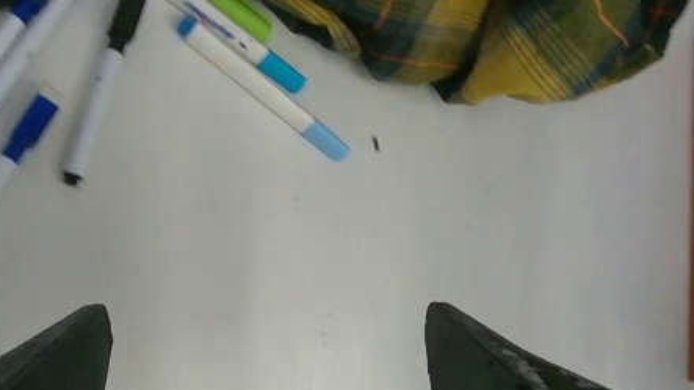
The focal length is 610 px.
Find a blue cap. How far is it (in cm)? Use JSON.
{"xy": [39, 113], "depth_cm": 27.9}
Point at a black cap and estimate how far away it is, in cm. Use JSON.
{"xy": [130, 3], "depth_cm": 30.5}
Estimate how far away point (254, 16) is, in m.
0.341
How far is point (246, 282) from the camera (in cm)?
33.8
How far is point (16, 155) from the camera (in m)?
0.274
